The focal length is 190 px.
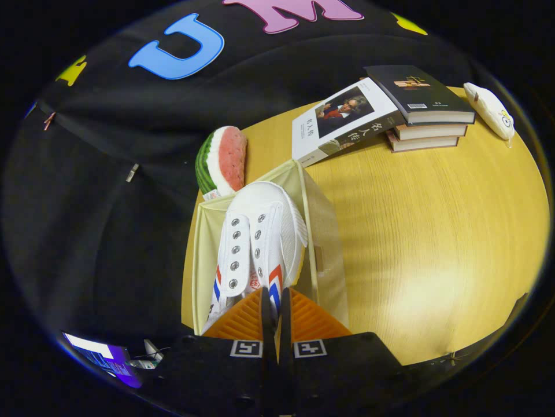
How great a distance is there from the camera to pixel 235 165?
1.647ft

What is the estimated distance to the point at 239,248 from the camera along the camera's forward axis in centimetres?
16.1

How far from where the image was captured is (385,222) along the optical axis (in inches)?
12.03

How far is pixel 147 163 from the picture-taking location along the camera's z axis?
80.3cm

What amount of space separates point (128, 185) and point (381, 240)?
107.2cm

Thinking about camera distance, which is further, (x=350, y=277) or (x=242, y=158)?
(x=242, y=158)

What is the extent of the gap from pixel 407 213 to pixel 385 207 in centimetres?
4.5

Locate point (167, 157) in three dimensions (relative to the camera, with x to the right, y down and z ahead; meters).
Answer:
(-0.557, -0.305, 0.822)

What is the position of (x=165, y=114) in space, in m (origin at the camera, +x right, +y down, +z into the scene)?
(-0.470, -0.459, 0.599)

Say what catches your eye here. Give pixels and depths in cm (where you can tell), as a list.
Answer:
- table (424, 232): 25.7 cm
- storage box (329, 254)
- white shoe (262, 238)

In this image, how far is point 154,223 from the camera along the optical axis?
2.751 ft

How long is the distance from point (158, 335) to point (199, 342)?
1064mm

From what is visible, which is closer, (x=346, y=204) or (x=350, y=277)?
(x=350, y=277)

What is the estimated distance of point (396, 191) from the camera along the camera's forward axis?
313mm

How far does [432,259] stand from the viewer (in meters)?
0.229

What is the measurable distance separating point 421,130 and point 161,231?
3.671ft

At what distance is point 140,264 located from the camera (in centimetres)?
71.8

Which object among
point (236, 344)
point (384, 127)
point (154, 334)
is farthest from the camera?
point (154, 334)
